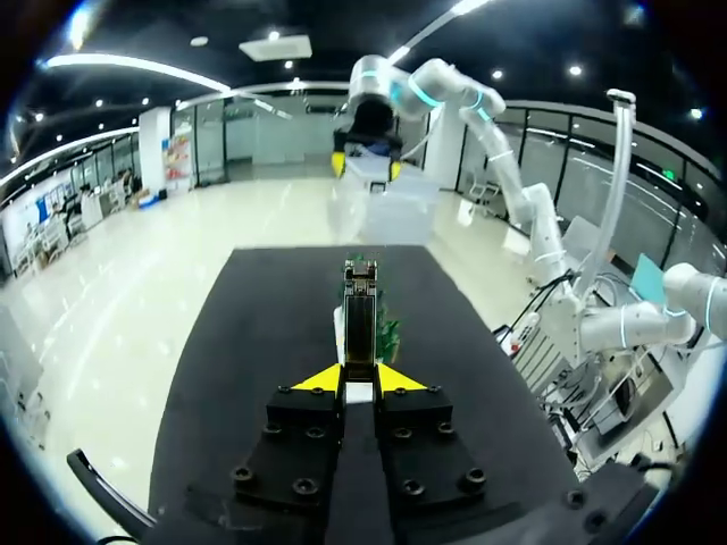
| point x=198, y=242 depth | 8 feet |
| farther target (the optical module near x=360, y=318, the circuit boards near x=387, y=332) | the circuit boards |
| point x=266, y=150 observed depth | 15 feet |
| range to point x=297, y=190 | 14 feet |
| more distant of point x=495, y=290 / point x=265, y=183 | point x=265, y=183 |
